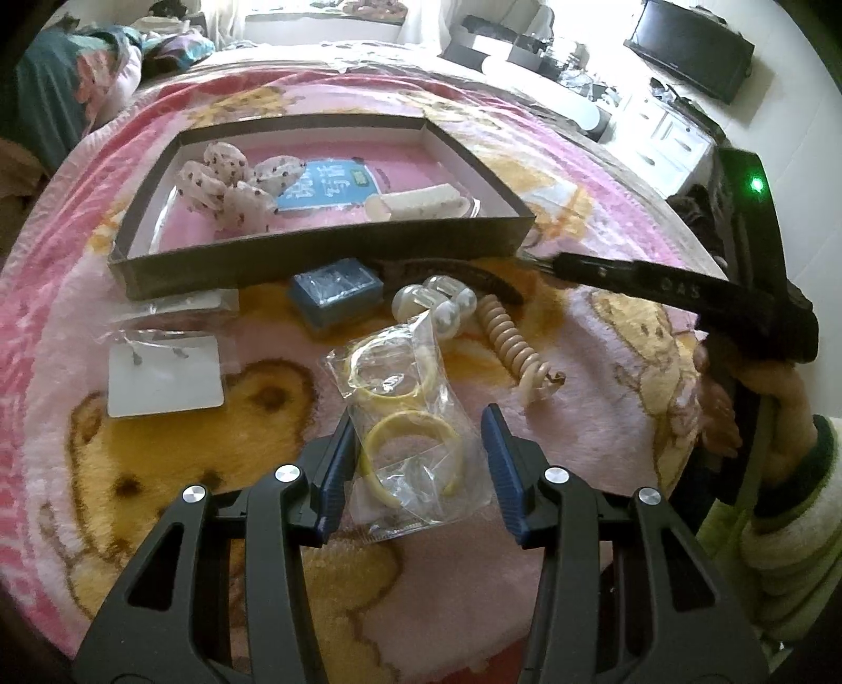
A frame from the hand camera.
To end up at the shallow dark-rimmed box located at (264, 257), does the blue card have to move farther from the camera or closer to it?
Answer:
closer
Judging by the image, which way, down or up, should the blue card go to reach the small blue box located at (329, 295)?
Answer:
down
Along the camera's axes, how far is it from the shallow dark-rimmed box located at (264, 257) to the small blue box located at (329, 295) in each of left/right, up/down and forward/back?
Answer:
right 4 cm / down 2 cm / back 1 cm
